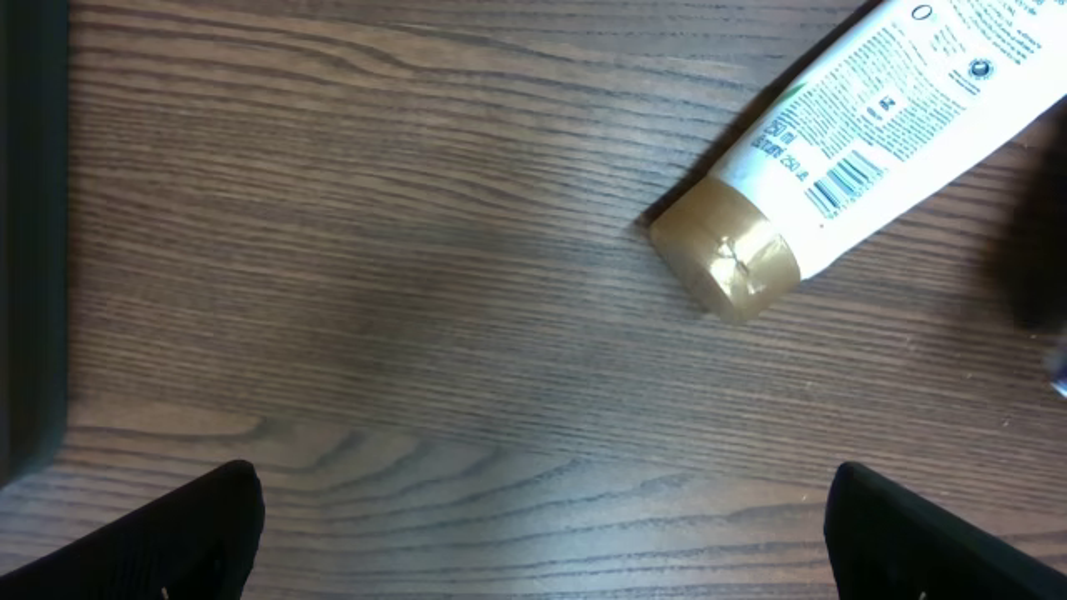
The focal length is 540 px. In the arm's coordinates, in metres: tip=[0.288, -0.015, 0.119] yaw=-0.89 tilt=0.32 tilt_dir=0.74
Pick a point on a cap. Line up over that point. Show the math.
Cap: at (721, 244)
Where the gripper would land: (539, 341)
Offset right in the image ≈ 0.057 m
Offset up in the image ≈ 0.042 m
Image right, in the arm's axes = (cos(yaw), sin(yaw)) = (cos(-0.89), sin(-0.89)) = (0.629, -0.777)
Image up, in the arm's axes = (-sin(yaw), cos(yaw)) = (0.777, 0.629)
Move = offset right × image right + offset up × image up = 0.057 × (0.629, -0.777) + 0.042 × (0.777, 0.629) = (0.068, -0.018) m
Target = tip + move = (0.288, -0.015) + (0.068, -0.018) = (0.356, -0.033) m
Length of the move = √(0.068² + (-0.018)²) = 0.070 m
Already lined up (within 0.02 m)? 0.070 ≥ 0.02, so no
